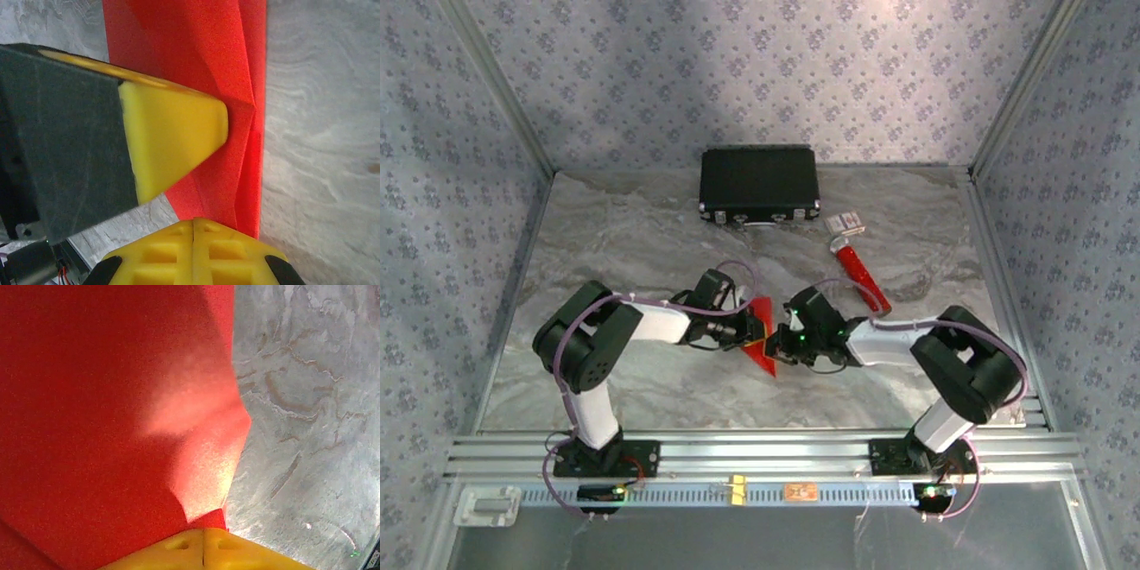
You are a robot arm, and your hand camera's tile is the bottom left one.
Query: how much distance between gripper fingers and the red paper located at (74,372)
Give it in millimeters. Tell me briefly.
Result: 62 mm in a straight line.
